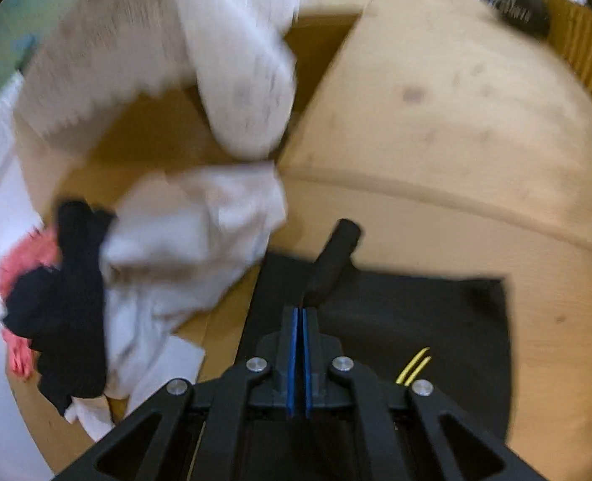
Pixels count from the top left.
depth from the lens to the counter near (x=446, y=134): 0.24 m
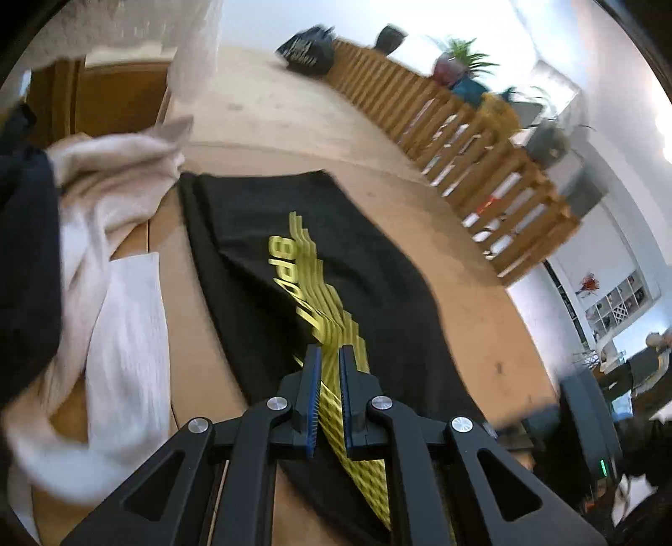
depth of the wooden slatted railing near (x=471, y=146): 0.58 m
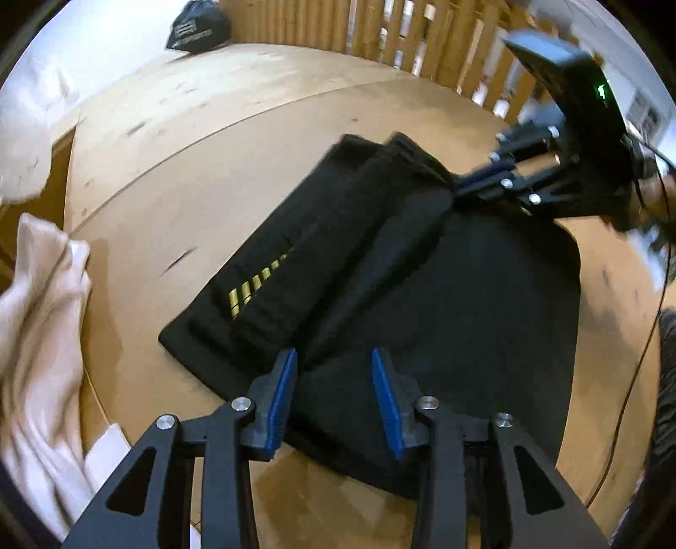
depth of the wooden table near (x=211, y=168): 0.19 m
